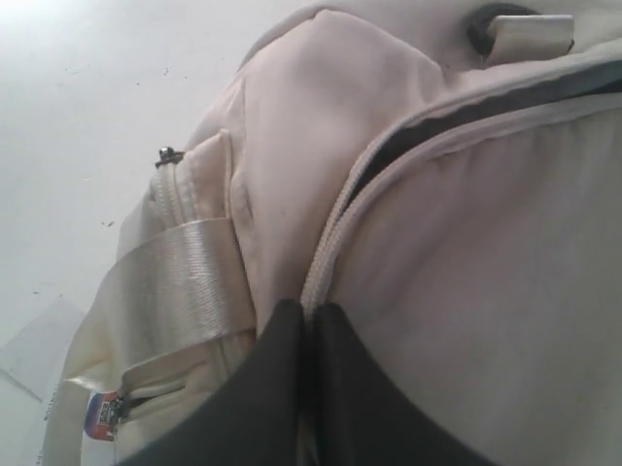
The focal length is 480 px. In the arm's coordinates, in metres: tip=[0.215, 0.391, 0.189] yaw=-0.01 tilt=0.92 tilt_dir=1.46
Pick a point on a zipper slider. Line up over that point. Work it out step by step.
Zipper slider: pixel (169, 155)
Spot straight below the gripper: (257, 435)
Error right in the image ≈ -0.046 m
Error up in the image ≈ 0.067 m
Image right, in the arm's axes = (cos(yaw), sin(yaw)) = (cos(-0.01), sin(-0.01)) = (1.000, -0.010)
Image up, in the arm's axes = (-sin(yaw), cos(yaw)) = (0.010, 1.000)
Move = error right × image right + error up × image up = -0.046 × (1.000, -0.010) + 0.067 × (0.010, 1.000) = (-0.045, 0.067) m
New position = tip + move = (0.215, 0.391) + (-0.045, 0.067) = (0.170, 0.458) m
Length of the move = √((-0.045)² + 0.067²) = 0.081 m
Lined up already (within 0.02 m)? 0.081 ≥ 0.02, so no
